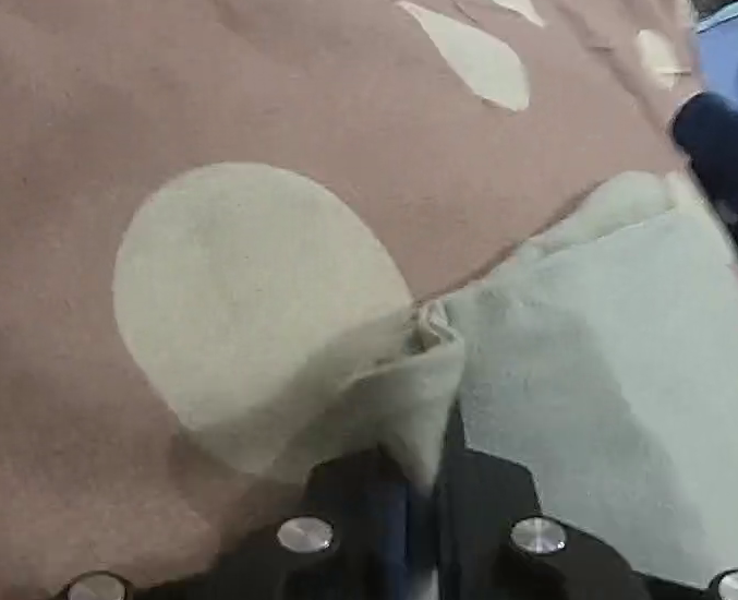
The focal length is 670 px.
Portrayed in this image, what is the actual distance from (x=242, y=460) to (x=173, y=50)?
95mm

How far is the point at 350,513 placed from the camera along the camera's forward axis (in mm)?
91

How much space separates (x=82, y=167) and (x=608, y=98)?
33.7 centimetres

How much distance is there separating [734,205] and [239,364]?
1.367ft

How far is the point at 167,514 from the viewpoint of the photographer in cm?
9.4

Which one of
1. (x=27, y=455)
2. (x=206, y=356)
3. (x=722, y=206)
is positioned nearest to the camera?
(x=27, y=455)

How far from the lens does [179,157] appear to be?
5.03 inches

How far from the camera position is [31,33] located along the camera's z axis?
11.9 cm

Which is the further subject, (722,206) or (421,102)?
(722,206)

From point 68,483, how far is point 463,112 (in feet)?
0.576

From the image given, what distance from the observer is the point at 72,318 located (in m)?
0.097

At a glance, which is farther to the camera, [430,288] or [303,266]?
[430,288]

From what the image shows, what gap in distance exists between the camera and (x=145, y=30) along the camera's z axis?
14.2 centimetres

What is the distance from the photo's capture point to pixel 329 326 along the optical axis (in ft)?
0.420

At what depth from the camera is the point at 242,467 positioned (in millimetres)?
104

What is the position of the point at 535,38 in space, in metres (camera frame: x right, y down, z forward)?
(0.093, -0.147, 0.348)

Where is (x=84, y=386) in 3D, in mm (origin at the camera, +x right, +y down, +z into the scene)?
(-43, 14, 94)
